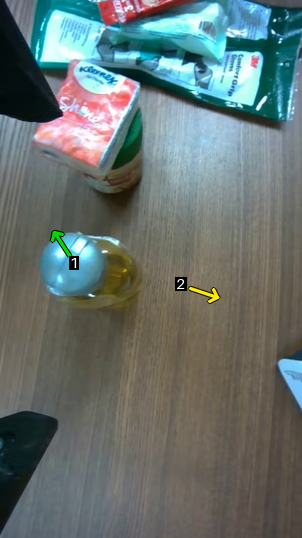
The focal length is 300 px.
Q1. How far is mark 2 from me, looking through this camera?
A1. Roughly 30.7 centimeters

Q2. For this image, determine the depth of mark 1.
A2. Roughly 31.5 centimeters

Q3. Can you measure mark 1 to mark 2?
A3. Roughly 18.1 centimeters

